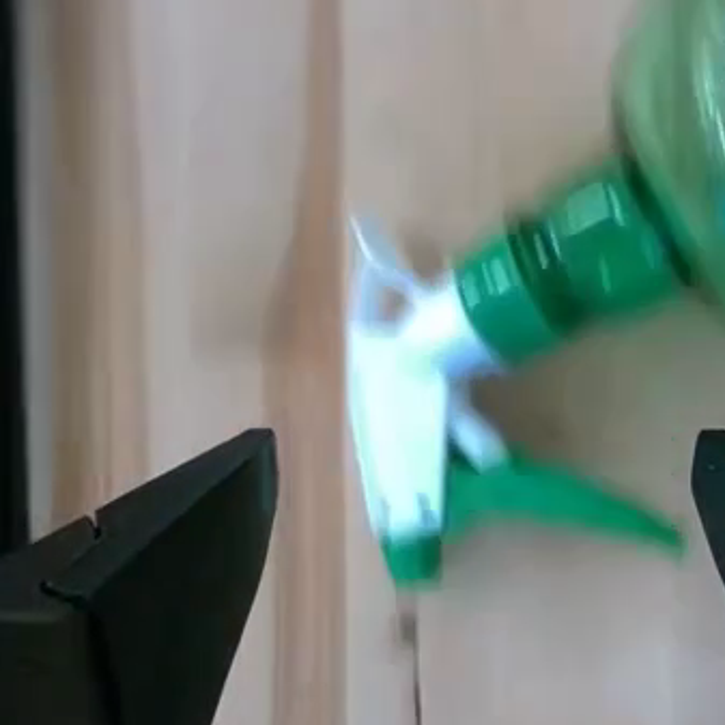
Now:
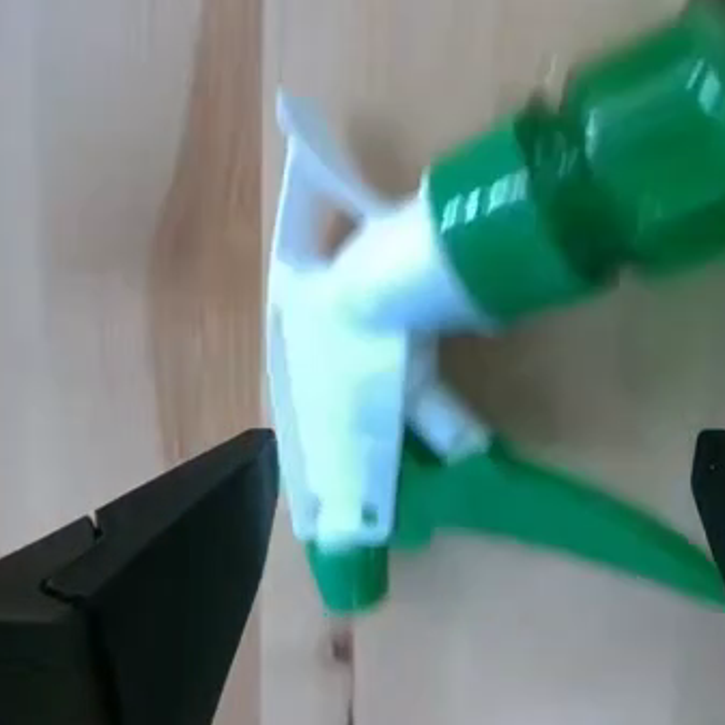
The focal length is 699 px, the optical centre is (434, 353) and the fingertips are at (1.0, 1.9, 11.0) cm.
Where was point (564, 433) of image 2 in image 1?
[571, 446]
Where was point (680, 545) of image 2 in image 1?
[659, 518]
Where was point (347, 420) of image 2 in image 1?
[406, 441]
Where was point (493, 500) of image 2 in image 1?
[517, 497]
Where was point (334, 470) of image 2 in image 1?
[398, 480]
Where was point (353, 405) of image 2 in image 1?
[410, 430]
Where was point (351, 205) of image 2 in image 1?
[405, 290]
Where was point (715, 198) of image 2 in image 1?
[636, 274]
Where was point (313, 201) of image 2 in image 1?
[378, 287]
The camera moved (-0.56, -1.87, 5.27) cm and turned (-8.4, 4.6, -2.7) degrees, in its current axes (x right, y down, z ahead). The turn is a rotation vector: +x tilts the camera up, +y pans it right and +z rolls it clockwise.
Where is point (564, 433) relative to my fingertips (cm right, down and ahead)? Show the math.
In image 1: (571, 446)
Lens distortion: small
With the camera's turn undone = (571, 446) rotated by (8.4, -4.6, 2.7) degrees = (510, 347)
Parallax in y = 347 - 433 = -86 px
Pixels from centre = 347 - 353 = -6 px
Depth = (focal length * move down - pixels from centre * move ahead) / parallax = (699 * (-1.87) - (-6) * 5.27) / (-86) = (-1307.13 - (-31.62)) / (-86) = -1275.51 / (-86) = 14.8 cm
Right of the camera = (x - centre x) * depth / focal length = (564 - 434) * 14.8 / 699 = 2.8 cm
Down from the camera = (y - centre y) * depth / focal length = (433 - 353) * 14.8 / 699 = 1.7 cm
From the fingertips = (right, down, depth) - fingertips = (2.8, 1.7, 14.8) - (1.0, 1.9, 11.0) = (1.8, -0.2, 3.8) cm
If I closed now, would that point be between the fingertips? no
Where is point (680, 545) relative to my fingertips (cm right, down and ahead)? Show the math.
In image 1: (659, 518)
Lens distortion: small
With the camera's turn undone = (659, 518) rotated by (8.4, -4.6, 2.7) degrees = (589, 419)
Parallax in y = 419 - 545 = -126 px
Pixels from centre = 419 - 353 = 66 px
Depth = (focal length * move down - pixels from centre * move ahead) / parallax = (699 * (-1.87) - 66 * 5.27) / (-126) = (-1307.13 - 347.82) / (-126) = -1654.95 / (-126) = 13.1 cm
Right of the camera = (x - centre x) * depth / focal length = (680 - 434) * 13.1 / 699 = 4.6 cm
Down from the camera = (y - centre y) * depth / focal length = (545 - 353) * 13.1 / 699 = 3.6 cm
From the fingertips = (right, down, depth) - fingertips = (4.6, 3.6, 13.1) - (1.0, 1.9, 11.0) = (3.6, 1.7, 2.1) cm
If I closed now, would that point be between the fingertips? no
